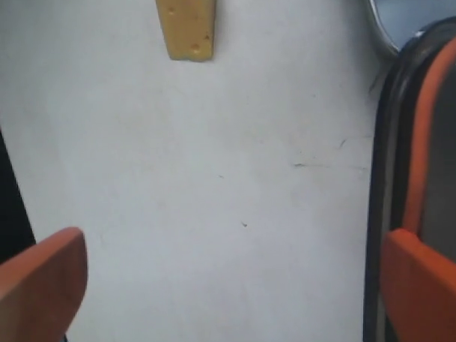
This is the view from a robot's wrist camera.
Estimate the straight-line distance from the gripper tips to the cheese at (x=186, y=24). Answer in millimetres. Answer in JSON.

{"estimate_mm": 181}

